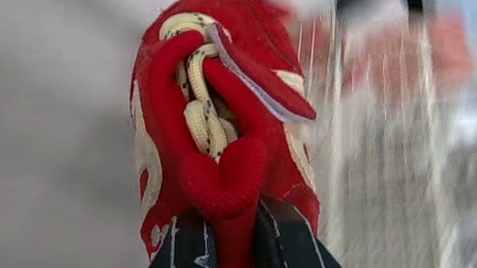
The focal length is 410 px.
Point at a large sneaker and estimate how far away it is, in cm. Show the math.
Position in the image: (221, 112)
Edges: (136, 163), (307, 149)
Size in the image = sqrt((307 - 136)^2 + (163 - 149)^2) = 172 px
Actual size ≈ 5.2 cm
Distance = focal length * actual size / size in the image = 410 * 5.2 / 172 = 12.4 cm
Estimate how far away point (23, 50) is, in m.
0.22
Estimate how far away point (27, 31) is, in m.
0.22
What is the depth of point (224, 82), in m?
0.12
